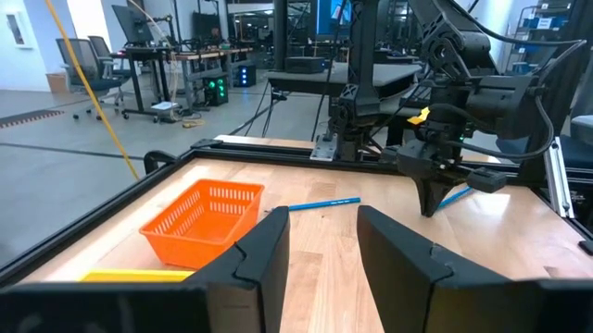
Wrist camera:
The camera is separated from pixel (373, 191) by 0.57 m.
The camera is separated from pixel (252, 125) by 3.68 m.
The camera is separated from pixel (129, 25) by 3.62 m.
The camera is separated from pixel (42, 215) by 2.01 m.
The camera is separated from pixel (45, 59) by 4.85 m.
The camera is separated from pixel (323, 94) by 0.94 m.
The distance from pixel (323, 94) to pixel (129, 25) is 3.76 m.
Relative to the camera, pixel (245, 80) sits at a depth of 5.54 m.
